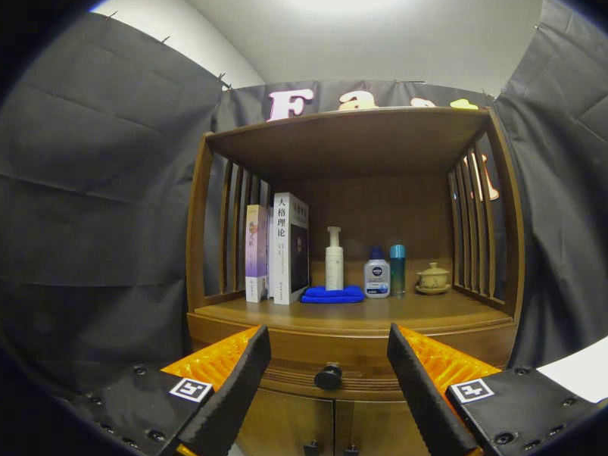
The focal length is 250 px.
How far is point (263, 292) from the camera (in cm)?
50.9
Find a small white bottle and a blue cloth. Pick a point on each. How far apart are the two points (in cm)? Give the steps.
Small white bottle: pixel (375, 267), depth: about 55.9 cm
Blue cloth: pixel (351, 294), depth: about 51.4 cm
Gap in the image plane: about 8.2 cm
Depth gap = 55.9 - 51.4 = 4.5 cm
Distance = sqrt(gap in the image plane^2 + depth gap^2) = sqrt(8.2^2 + 4.5^2) = 9.4 cm
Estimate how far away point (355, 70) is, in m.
2.44
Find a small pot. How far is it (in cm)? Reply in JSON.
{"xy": [436, 275], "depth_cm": 54.3}
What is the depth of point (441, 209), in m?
0.66
